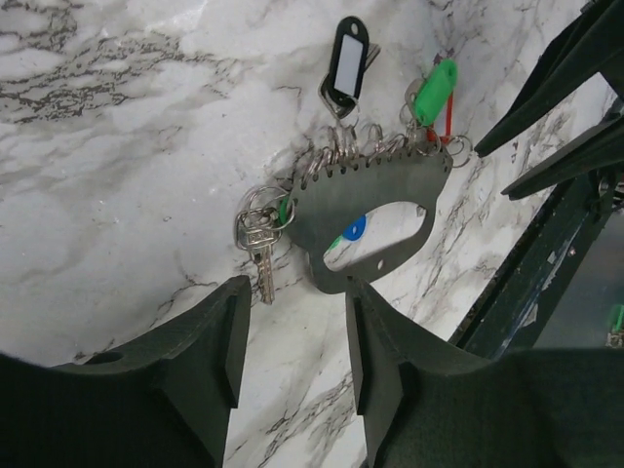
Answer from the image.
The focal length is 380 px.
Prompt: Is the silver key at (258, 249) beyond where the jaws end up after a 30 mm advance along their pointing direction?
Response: yes

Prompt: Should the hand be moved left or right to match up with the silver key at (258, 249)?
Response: left

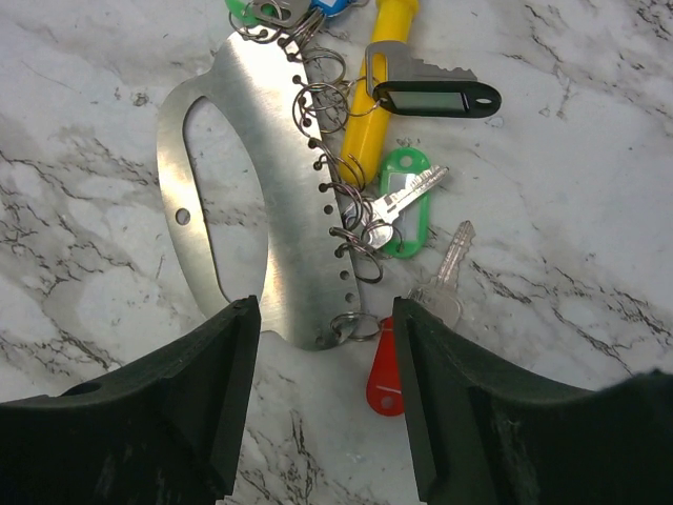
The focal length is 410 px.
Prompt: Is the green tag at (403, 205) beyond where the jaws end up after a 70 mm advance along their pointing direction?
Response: no

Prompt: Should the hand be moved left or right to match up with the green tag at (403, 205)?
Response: right

